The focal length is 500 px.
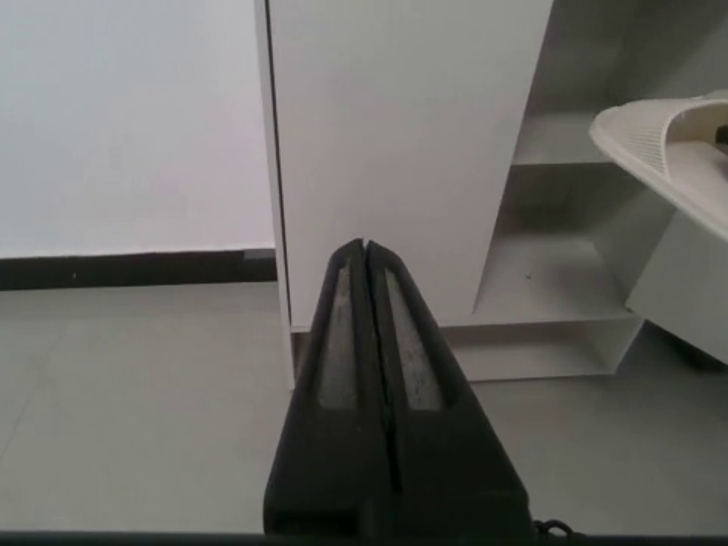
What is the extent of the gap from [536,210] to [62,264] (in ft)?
2.635

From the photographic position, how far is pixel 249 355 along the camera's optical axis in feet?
2.521

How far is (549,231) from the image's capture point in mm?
813

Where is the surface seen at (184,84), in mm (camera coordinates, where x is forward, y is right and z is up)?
(671, -251, 263)

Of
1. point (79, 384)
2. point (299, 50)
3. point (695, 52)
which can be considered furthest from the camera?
point (79, 384)

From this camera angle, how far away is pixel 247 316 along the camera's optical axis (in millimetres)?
822

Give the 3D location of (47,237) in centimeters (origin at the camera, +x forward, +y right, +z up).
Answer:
(77.9, -52.7, 5.9)

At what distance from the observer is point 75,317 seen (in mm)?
793

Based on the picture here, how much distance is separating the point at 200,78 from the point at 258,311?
0.374 meters

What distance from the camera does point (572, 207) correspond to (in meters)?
0.842

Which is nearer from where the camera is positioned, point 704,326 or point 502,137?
point 502,137

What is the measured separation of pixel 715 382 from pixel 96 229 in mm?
1020

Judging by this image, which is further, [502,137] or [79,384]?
[79,384]

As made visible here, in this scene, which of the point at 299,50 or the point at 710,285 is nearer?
the point at 299,50

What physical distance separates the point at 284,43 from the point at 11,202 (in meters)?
0.592

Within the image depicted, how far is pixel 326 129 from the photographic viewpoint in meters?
0.468

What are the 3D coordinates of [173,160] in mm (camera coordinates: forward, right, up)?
(732, -291, 172)

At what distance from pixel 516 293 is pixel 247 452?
17.06 inches

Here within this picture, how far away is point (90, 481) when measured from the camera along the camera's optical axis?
61.1 centimetres

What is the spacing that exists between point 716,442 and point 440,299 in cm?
47.0

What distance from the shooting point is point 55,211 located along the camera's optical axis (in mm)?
756

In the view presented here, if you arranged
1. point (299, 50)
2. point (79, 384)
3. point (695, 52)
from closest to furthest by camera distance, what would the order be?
point (299, 50), point (695, 52), point (79, 384)

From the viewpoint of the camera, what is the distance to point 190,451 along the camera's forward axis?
2.141ft
